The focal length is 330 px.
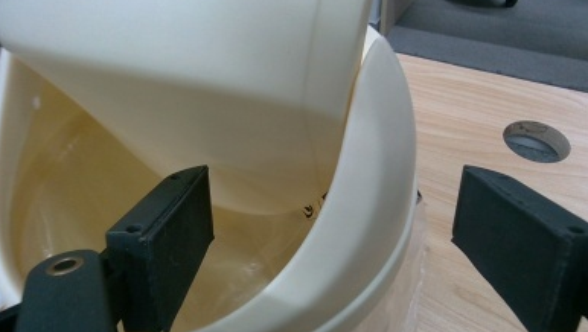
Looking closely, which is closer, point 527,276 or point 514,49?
point 527,276

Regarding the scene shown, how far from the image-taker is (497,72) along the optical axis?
4.018 feet

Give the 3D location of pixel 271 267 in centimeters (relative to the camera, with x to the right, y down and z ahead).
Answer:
(-1.5, 6.8, 22.3)

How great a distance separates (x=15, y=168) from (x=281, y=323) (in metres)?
0.094

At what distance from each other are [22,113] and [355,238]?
0.106 metres

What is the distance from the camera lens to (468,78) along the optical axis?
332 millimetres

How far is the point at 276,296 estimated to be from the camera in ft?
0.212

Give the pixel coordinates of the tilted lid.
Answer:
(195, 72)

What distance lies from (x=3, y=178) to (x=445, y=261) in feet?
0.738

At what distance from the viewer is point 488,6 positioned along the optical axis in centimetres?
153.1

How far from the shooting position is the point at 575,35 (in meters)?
1.311

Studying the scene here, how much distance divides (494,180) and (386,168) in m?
0.034

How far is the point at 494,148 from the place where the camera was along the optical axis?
0.270 metres

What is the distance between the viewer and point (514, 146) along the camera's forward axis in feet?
0.889

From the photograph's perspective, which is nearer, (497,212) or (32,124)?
(497,212)

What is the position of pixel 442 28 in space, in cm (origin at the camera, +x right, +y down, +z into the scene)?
(66.9, -62.1, 145.7)

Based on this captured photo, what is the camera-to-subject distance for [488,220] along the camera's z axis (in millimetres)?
80

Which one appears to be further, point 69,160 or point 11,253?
point 69,160
